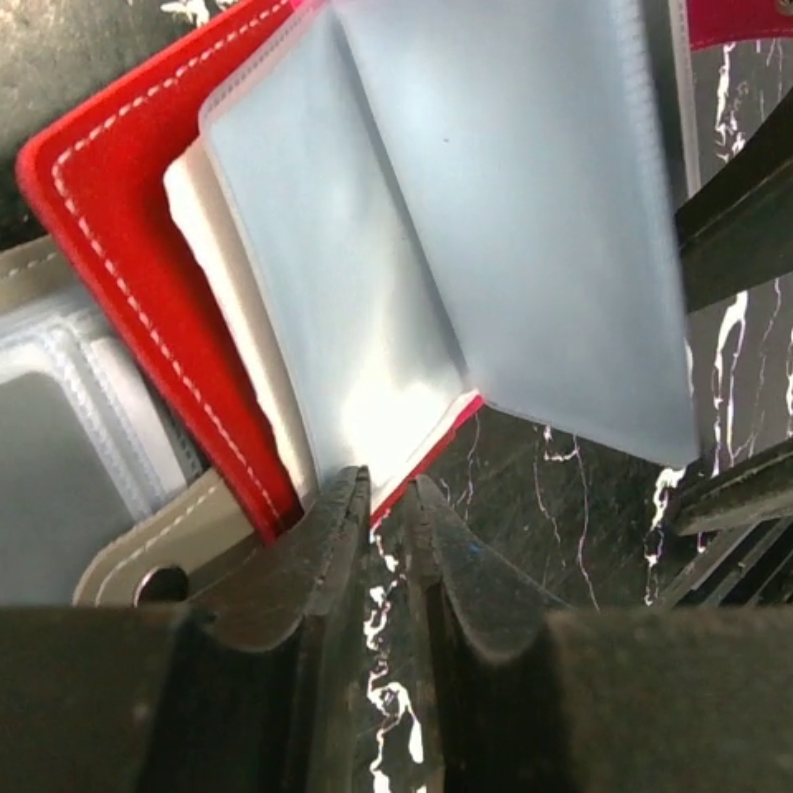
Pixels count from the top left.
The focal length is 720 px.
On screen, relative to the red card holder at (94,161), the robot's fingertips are lower.
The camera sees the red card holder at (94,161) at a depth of 8.9 centimetres.
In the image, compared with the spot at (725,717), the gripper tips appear higher.
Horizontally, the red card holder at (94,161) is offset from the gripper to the left.
